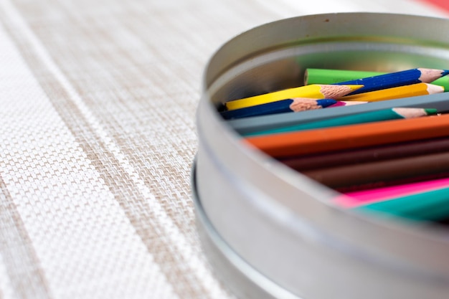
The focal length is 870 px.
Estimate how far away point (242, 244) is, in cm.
34.4
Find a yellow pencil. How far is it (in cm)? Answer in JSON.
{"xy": [295, 92], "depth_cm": 41.5}
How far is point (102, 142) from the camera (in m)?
0.46
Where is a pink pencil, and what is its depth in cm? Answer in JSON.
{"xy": [346, 103], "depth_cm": 41.1}
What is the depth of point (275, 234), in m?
0.33
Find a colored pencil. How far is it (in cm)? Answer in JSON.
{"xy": [354, 119], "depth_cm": 38.5}
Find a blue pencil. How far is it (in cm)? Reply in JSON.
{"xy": [279, 107], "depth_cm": 39.6}
